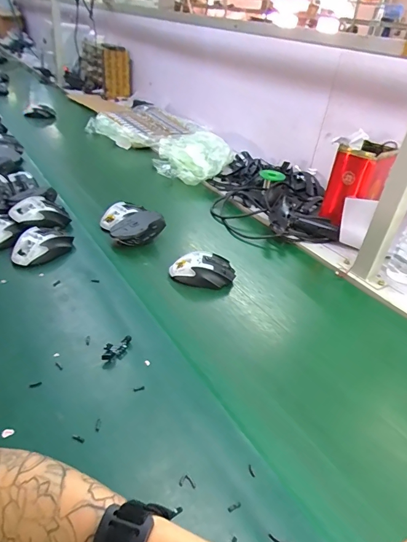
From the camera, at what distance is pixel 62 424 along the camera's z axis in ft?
1.36

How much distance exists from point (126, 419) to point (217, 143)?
2.928 ft

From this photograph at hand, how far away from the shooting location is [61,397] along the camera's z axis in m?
0.44

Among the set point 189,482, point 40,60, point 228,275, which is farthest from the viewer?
point 40,60

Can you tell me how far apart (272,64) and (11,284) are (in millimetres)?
1042

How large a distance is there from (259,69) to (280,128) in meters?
0.23

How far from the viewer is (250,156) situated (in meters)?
1.23

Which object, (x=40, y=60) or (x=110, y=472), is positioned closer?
(x=110, y=472)

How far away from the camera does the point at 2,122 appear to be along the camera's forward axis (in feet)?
4.33

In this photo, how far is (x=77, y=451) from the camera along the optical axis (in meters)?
0.39

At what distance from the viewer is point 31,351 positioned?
0.49 m

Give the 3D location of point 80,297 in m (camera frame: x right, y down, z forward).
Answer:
(-0.199, 0.042, 0.600)

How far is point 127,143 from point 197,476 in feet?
3.57

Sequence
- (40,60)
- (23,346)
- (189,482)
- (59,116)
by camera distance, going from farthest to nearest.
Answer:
1. (40,60)
2. (59,116)
3. (23,346)
4. (189,482)

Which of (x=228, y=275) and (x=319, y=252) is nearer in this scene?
(x=228, y=275)

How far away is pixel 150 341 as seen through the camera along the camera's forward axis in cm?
53.0

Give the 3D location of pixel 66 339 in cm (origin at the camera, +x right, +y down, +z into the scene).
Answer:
(-19.0, 9.5, 51.6)

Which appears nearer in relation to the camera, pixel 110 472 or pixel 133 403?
pixel 110 472

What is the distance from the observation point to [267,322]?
2.012ft

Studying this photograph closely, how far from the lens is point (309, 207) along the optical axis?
38.15 inches

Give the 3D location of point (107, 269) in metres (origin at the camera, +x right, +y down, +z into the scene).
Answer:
(-0.173, -0.003, 0.673)

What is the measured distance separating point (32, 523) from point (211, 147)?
1.00 m

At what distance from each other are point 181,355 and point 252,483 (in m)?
0.19
